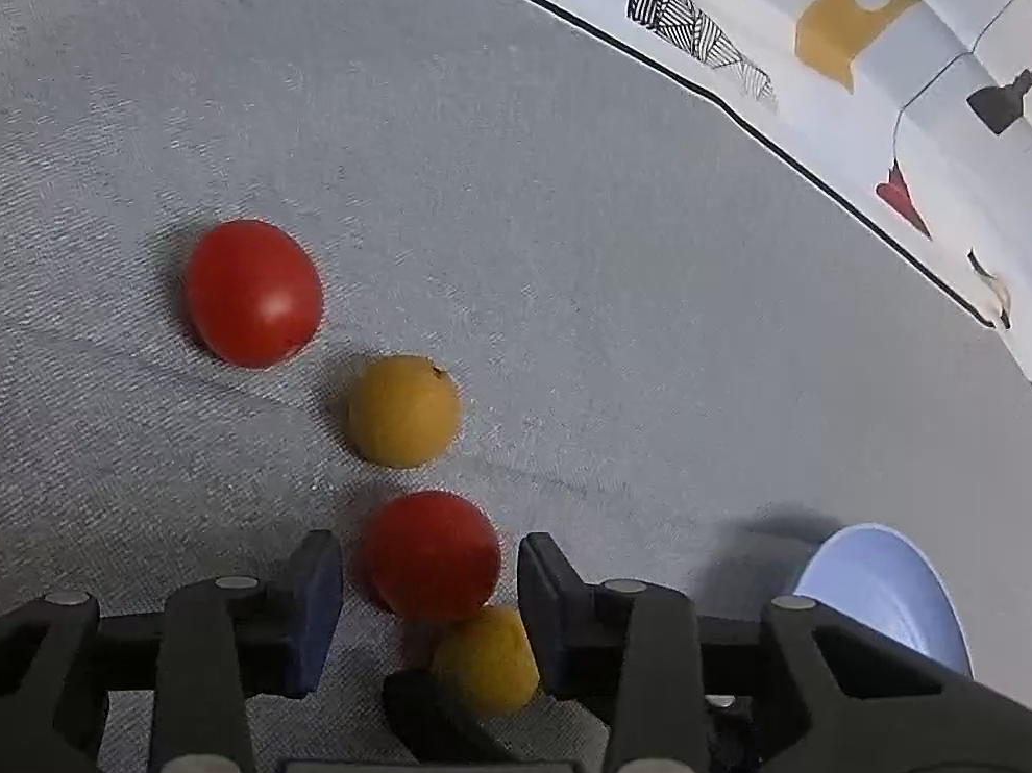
the red tomato at x=248, y=289, width
3.0 cm
Please work out how wide the small yellow fruit at x=404, y=401 is.
2.7 cm
How far is the red tomato at x=248, y=289 from where the picture was taken?
16.5 cm
